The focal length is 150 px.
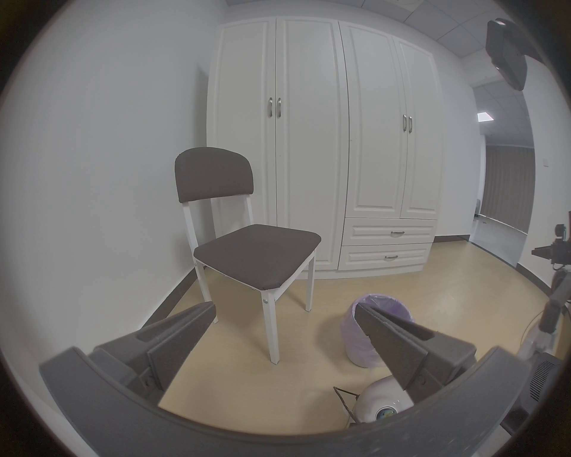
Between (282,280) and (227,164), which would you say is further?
(227,164)

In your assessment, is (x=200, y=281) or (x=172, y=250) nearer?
(x=200, y=281)

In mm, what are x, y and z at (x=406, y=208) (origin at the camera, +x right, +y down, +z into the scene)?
(797, -136, 840)

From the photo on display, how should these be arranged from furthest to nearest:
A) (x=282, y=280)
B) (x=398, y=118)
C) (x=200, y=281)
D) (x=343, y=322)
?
(x=398, y=118)
(x=200, y=281)
(x=343, y=322)
(x=282, y=280)

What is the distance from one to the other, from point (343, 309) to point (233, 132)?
114.5 cm

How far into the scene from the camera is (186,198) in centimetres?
47.4

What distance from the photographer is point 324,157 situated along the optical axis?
0.769 metres

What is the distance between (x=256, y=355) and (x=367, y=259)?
869 mm

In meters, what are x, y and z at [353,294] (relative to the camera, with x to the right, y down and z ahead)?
(0.429, 0.405, 0.870)

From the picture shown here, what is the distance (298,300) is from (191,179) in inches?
31.67

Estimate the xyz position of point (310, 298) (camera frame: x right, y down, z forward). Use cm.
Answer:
(13.1, 35.1, 73.3)

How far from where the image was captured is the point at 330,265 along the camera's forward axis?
0.980 m

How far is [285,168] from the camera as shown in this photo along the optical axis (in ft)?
2.603

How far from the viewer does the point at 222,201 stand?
86.1 centimetres

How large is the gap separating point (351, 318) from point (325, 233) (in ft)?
1.758

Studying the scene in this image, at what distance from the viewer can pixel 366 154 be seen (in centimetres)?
75.1

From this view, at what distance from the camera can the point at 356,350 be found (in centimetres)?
42.1

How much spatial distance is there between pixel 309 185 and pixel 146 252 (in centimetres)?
91.8

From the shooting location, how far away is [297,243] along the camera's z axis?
551 millimetres

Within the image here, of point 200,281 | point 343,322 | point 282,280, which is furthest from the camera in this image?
point 200,281

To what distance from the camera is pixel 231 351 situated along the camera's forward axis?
0.528 meters

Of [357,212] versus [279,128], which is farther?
[357,212]

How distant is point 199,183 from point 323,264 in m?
0.835
